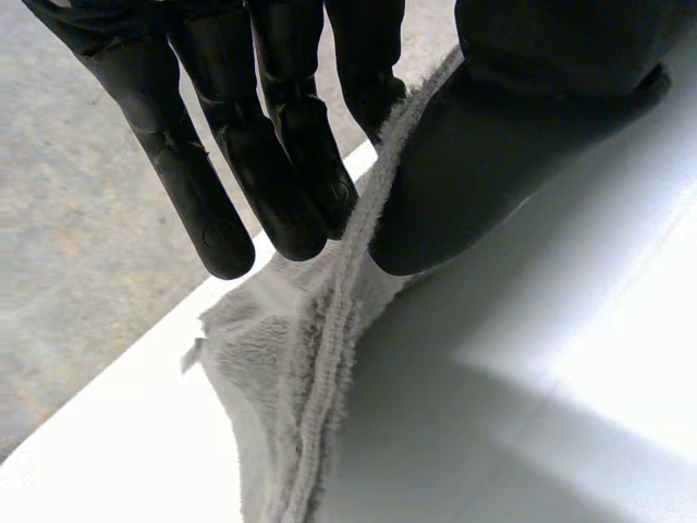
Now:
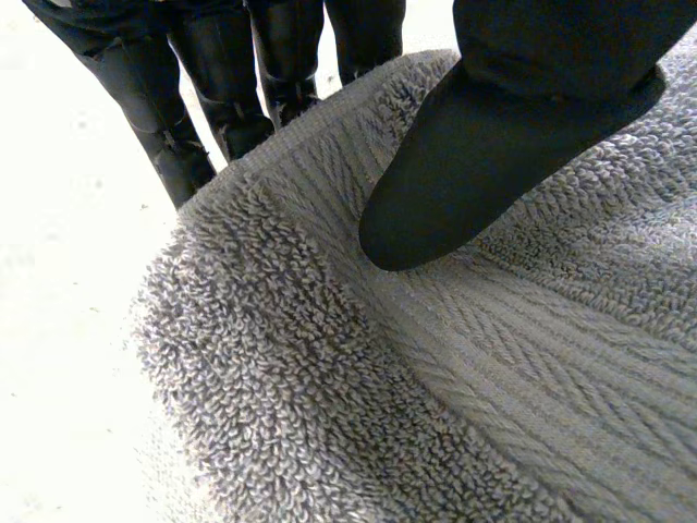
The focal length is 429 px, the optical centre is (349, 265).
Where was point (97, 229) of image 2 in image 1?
[87, 143]
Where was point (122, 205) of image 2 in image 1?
[112, 126]
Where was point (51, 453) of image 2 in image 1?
[31, 327]
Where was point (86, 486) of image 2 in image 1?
[58, 357]
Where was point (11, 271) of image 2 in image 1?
[7, 168]
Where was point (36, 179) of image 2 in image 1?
[35, 88]
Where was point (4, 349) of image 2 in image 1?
out of view
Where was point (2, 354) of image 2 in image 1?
out of view
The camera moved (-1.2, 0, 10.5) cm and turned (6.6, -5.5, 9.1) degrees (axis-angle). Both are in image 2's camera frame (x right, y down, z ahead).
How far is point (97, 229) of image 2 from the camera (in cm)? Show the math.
In image 1: (87, 143)
Lens distortion: small
With the camera's turn undone = (87, 143) rotated by (-6.6, 5.5, -9.1) degrees = (134, 236)
Parallax in x = 134 - 97 = 37 px
Pixels from centre = 134 - 349 = -215 px
Depth = (focal length * move right - pixels from centre * move ahead) / parallax = (429 * (-1.2) - (-215) * 10.5) / 37 = (-514.8 - (-2257.5)) / 37 = 1742.7 / 37 = 47.1 cm
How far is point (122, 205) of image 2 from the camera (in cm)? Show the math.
In image 1: (112, 126)
Lens distortion: small
With the camera's turn undone = (112, 126) rotated by (-6.6, 5.5, -9.1) degrees = (154, 217)
Parallax in x = 154 - 122 = 32 px
Pixels from centre = 154 - 349 = -195 px
Depth = (focal length * move right - pixels from centre * move ahead) / parallax = (429 * (-1.2) - (-195) * 10.5) / 32 = (-514.8 - (-2047.5)) / 32 = 1532.7 / 32 = 47.9 cm
